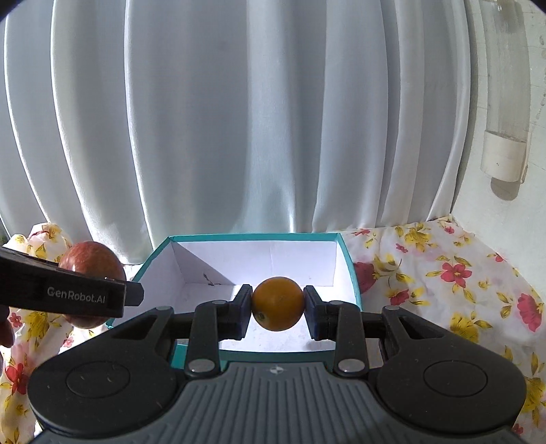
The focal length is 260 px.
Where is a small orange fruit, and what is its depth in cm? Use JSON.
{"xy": [278, 302], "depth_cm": 12.2}
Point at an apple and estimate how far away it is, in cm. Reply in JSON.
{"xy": [90, 263], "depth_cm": 15.0}
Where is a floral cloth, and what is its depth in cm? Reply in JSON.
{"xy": [443, 273], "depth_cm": 40.8}
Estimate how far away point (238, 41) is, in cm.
33.7
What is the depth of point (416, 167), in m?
0.49
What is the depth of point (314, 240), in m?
0.38
